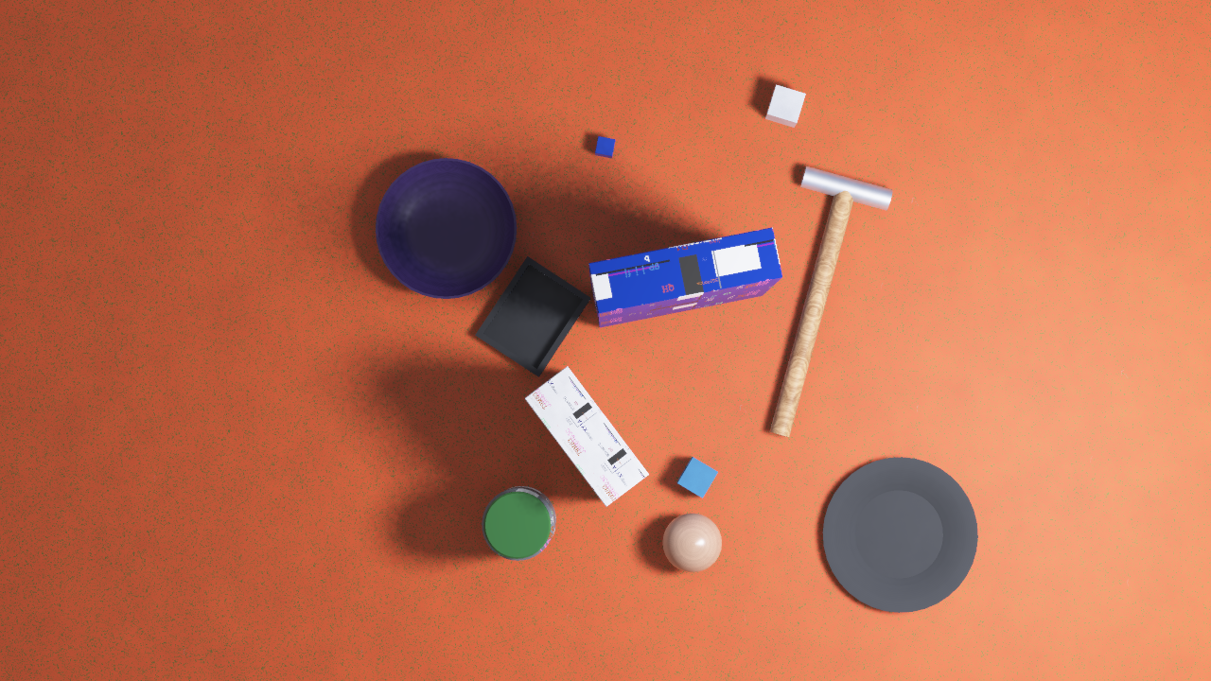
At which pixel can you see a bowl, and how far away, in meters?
[446, 228], 2.495 meters

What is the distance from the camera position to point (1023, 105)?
250.4 centimetres

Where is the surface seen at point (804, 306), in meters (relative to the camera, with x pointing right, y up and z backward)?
(0.244, 0.041, -2.476)

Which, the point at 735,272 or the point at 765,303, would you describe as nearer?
the point at 735,272

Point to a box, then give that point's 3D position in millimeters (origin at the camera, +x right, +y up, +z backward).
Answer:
(685, 277), at (87, 68, -2197)

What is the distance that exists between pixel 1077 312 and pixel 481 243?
0.740 meters

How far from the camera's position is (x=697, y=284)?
2.196 meters

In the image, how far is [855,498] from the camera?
247.2 cm

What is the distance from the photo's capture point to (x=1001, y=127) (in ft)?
8.212

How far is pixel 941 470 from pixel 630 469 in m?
0.432

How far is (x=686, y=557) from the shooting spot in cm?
241.3

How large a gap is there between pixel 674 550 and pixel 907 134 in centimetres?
59.0

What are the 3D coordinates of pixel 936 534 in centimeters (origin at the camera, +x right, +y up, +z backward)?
(40.5, -23.8, -247.6)

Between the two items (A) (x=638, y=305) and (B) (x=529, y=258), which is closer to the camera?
(A) (x=638, y=305)

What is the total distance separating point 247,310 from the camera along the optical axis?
8.185 feet

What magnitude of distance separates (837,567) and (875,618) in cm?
8.0

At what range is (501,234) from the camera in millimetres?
2481

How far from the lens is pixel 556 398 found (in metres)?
2.273
